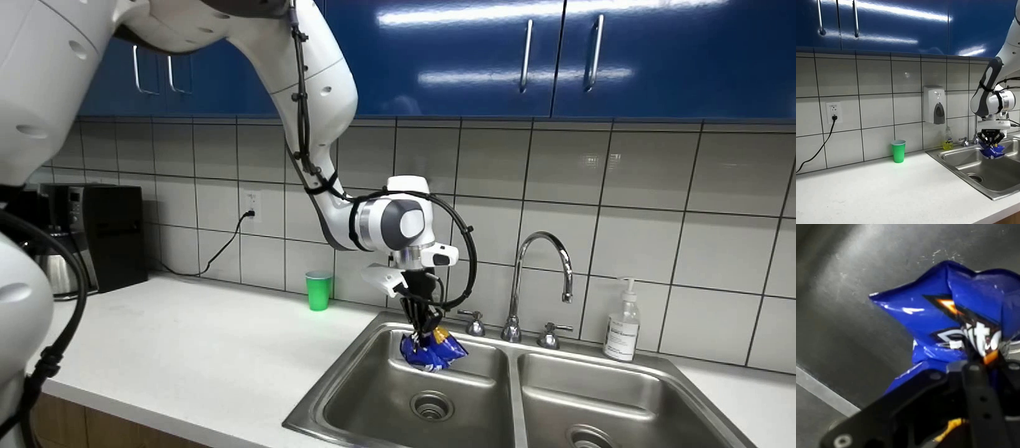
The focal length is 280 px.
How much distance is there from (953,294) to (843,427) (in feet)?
0.266

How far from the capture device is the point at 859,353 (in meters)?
0.414

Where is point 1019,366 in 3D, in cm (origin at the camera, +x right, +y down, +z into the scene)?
(5.1, 1.4, 12.6)

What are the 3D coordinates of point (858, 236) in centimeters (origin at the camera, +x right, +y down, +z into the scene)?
(-6.4, -12.9, 36.5)

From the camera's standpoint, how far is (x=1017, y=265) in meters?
0.362

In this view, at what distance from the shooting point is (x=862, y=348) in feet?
1.399

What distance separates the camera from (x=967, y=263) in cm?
36.9

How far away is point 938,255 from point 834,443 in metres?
0.319

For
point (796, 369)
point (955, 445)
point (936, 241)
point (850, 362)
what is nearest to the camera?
point (955, 445)

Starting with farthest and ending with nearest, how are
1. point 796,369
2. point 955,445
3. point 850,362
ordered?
1. point 850,362
2. point 796,369
3. point 955,445

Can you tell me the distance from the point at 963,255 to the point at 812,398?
1.215 feet

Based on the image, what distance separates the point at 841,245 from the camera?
1.222 ft

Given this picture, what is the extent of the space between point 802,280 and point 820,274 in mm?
25

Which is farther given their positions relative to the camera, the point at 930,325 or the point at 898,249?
the point at 898,249

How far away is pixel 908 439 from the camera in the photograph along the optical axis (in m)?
0.108

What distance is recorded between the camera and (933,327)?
5.91 inches

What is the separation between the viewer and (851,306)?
0.415 metres

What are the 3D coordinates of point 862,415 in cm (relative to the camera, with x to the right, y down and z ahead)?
(-1.5, 2.7, 9.9)

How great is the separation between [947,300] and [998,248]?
251 mm

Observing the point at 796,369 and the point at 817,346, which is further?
the point at 817,346

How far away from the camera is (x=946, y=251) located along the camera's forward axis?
364 mm

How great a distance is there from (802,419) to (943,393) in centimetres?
50.7

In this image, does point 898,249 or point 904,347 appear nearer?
point 898,249
